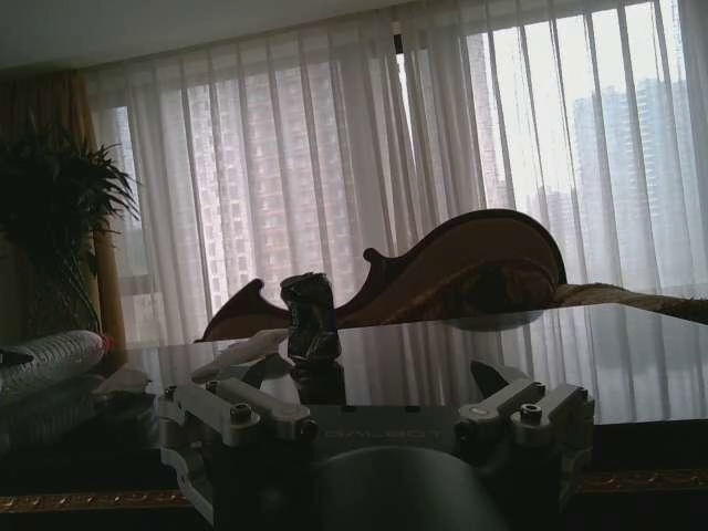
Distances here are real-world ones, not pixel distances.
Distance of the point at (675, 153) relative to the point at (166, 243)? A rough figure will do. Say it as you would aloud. two hundred ninety-eight centimetres
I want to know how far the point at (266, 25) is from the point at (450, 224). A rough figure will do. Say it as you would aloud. one hundred fifty-four centimetres
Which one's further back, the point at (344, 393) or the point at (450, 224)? the point at (450, 224)
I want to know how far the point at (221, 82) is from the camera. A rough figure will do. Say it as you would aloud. two hundred sixty-five centimetres
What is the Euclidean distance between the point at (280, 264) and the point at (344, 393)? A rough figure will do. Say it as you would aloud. two hundred twenty-eight centimetres
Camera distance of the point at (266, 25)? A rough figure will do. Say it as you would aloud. two hundred thirty-eight centimetres
